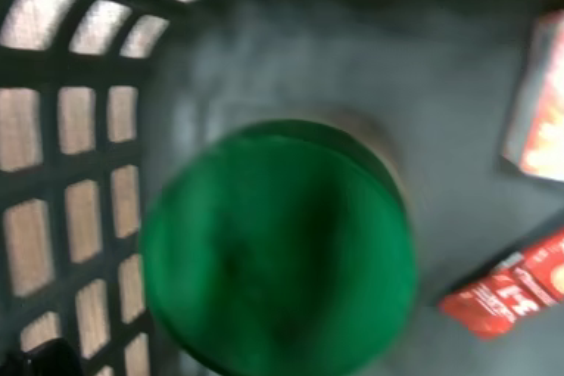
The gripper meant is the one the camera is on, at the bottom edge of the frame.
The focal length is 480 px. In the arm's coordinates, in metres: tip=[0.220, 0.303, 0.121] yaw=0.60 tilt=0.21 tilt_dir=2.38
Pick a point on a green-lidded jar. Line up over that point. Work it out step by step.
Green-lidded jar: pixel (277, 241)
Going straight down, the gripper lands at: (351, 311)
Gap right in the picture: about -0.018 m
Gap up in the picture: about 0.017 m
Picture right, in the arm's axes = (cos(yaw), sin(yaw)) = (cos(0.60), sin(0.60)) = (0.825, 0.565)
Picture up, in the arm's axes = (-sin(yaw), cos(yaw)) = (-0.565, 0.825)
Move = gap right * picture right + gap up * picture up = -0.018 * (0.825, 0.565) + 0.017 * (-0.565, 0.825) = (-0.024, 0.004) m
Target = tip + move = (0.220, 0.303) + (-0.024, 0.004) = (0.196, 0.307) m
Length of the move = sqrt((-0.024)^2 + 0.004^2) = 0.024 m
Lined up before the move (within 0.02 m)? 0.024 >= 0.02, so no
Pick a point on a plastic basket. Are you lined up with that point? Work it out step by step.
Plastic basket: pixel (87, 47)
Going straight down, the gripper lands at: (351, 311)
Gap right in the picture: about -0.084 m
Gap up in the picture: about 0.063 m
Picture right, in the arm's axes = (cos(yaw), sin(yaw)) = (cos(0.60), sin(0.60)) = (0.825, 0.565)
Picture up, in the arm's axes = (-sin(yaw), cos(yaw)) = (-0.565, 0.825)
Move = gap right * picture right + gap up * picture up = -0.084 * (0.825, 0.565) + 0.063 * (-0.565, 0.825) = (-0.105, 0.005) m
Target = tip + move = (0.220, 0.303) + (-0.105, 0.005) = (0.115, 0.308) m
Length of the move = sqrt((-0.105)^2 + 0.005^2) = 0.105 m
Lined up (within 0.02 m)? 0.105 >= 0.02, so no
